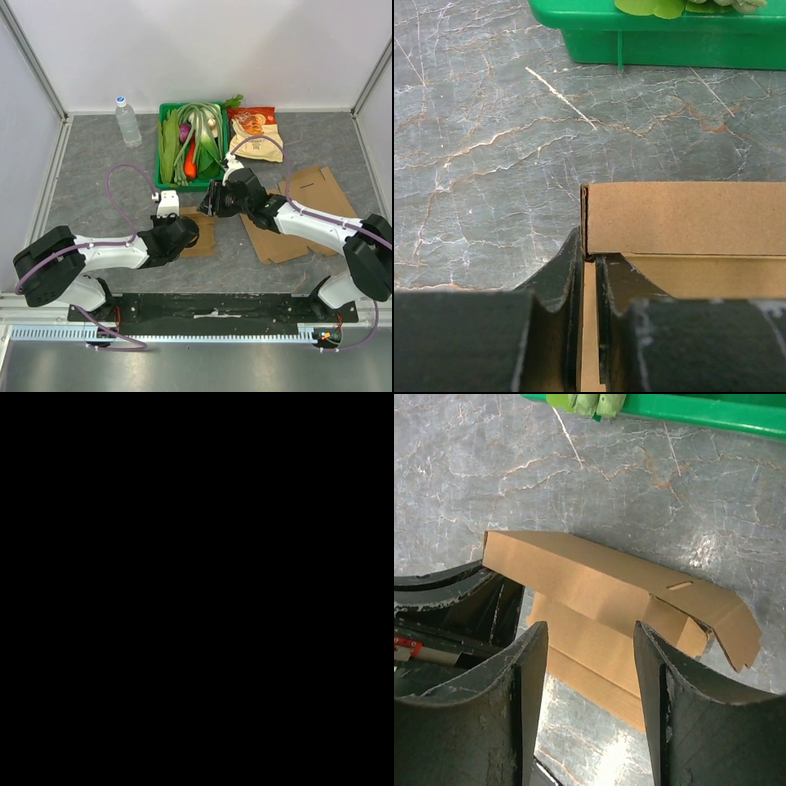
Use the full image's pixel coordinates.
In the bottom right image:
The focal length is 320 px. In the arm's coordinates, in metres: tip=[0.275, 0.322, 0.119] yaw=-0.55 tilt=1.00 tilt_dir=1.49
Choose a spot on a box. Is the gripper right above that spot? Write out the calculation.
Box: pixel (604, 591)
Where the gripper would land: (615, 623)
Offset right in the picture ≈ -0.007 m
Offset up in the picture ≈ 0.017 m
Picture right, in the arm's axes = (cos(yaw), sin(yaw)) = (cos(-0.55), sin(-0.55)) = (0.853, -0.523)
Picture up, in the arm's axes = (-sin(yaw), cos(yaw)) = (0.523, 0.853)
Move = offset right * picture right + offset up * picture up = -0.007 * (0.853, -0.523) + 0.017 * (0.523, 0.853) = (0.003, 0.018) m
Goal = tip + move = (0.275, 0.322) + (0.003, 0.018) = (0.278, 0.340) m
Distance to move = sqrt(0.003^2 + 0.018^2) = 0.018 m
Lined up (within 0.02 m)? 0.018 < 0.02, so yes
